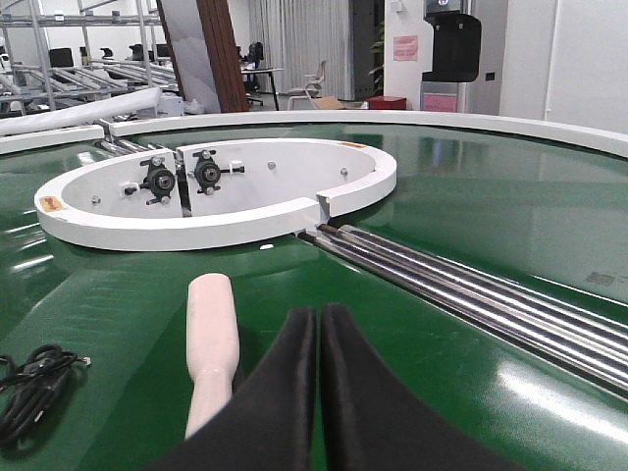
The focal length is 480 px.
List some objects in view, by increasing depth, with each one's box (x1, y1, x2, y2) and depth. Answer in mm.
- white paddle: [185, 274, 239, 438], 357 mm
- black cable bundle: [0, 344, 90, 448], 374 mm
- metal rod: [310, 233, 628, 395], 388 mm
- white curved rail: [34, 139, 396, 251], 1171 mm

